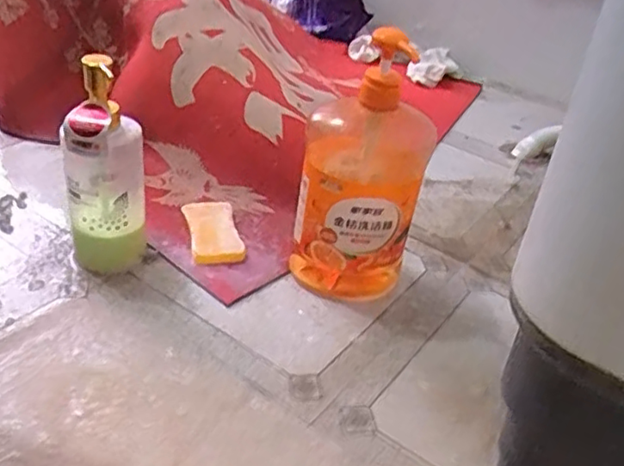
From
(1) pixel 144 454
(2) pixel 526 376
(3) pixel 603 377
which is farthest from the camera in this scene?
(1) pixel 144 454

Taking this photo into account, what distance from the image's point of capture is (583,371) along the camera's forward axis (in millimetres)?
360

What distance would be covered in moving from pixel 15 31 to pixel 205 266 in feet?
1.607

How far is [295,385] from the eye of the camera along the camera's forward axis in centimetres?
56.0

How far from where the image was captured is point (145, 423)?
50.5 cm

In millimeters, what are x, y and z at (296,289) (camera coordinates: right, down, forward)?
(-16, 59, 667)

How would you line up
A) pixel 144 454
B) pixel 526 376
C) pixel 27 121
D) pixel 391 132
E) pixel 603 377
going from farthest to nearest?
1. pixel 27 121
2. pixel 391 132
3. pixel 144 454
4. pixel 526 376
5. pixel 603 377

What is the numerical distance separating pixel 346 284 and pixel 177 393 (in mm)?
210

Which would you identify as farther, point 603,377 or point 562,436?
point 562,436

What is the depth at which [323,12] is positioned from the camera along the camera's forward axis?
1301 millimetres

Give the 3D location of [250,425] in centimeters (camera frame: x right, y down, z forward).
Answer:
(-4.9, 15.5, 51.3)

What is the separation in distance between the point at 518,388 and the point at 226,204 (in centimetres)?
43.6

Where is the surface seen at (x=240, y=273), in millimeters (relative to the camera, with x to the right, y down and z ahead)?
(-75, 43, 666)

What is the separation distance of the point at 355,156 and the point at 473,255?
21.8 centimetres

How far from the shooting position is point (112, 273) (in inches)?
25.74

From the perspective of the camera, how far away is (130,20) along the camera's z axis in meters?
0.886

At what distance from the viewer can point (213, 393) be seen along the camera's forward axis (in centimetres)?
53.3

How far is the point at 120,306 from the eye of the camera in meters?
0.615

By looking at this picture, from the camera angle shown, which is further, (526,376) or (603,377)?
(526,376)

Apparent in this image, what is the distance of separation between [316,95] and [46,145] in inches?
15.29

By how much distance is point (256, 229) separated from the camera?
73.2cm

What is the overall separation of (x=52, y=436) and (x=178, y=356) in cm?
12.4

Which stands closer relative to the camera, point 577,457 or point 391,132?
point 577,457
